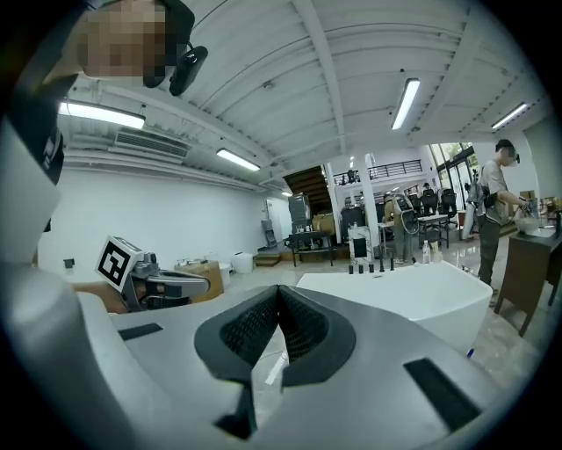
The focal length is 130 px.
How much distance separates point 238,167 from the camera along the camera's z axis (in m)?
3.396

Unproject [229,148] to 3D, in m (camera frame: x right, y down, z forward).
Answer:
(-1.092, -1.565, 2.499)

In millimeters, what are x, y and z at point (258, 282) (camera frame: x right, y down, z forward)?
(-492, 1312, 2733)

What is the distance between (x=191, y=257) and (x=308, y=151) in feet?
12.586

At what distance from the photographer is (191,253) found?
104.10 inches

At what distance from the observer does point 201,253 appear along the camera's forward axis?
2861 millimetres

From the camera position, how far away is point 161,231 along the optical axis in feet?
6.969

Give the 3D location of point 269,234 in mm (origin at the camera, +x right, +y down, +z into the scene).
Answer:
(-461, 446, 5069)

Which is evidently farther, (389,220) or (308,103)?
(389,220)

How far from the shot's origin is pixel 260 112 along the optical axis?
5.607 feet

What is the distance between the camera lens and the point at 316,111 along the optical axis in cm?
177.8

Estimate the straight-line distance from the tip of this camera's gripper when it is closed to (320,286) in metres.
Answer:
1.187

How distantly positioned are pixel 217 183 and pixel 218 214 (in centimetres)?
87.4

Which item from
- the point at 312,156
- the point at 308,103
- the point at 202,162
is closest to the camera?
the point at 308,103

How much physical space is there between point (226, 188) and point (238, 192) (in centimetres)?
51.2

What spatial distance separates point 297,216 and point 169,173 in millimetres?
3498

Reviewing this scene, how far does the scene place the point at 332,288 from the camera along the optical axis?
1.027 m

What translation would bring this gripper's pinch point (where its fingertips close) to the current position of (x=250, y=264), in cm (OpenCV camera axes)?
(-82.2, 107.9, 337.0)

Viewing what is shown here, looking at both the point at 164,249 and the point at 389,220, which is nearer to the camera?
the point at 164,249

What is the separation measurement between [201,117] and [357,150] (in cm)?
349.1

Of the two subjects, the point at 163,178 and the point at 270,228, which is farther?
the point at 270,228

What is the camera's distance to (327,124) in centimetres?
212.5

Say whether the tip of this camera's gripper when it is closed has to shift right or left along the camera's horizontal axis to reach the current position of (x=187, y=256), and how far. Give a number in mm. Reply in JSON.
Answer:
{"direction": "left", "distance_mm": 2071}

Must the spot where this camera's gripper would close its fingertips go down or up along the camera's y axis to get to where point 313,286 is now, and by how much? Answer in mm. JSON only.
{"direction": "down", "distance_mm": 538}

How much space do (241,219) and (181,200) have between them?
1962mm

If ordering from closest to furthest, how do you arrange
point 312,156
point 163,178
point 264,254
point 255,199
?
point 163,178 → point 312,156 → point 264,254 → point 255,199

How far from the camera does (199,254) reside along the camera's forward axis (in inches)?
110.65
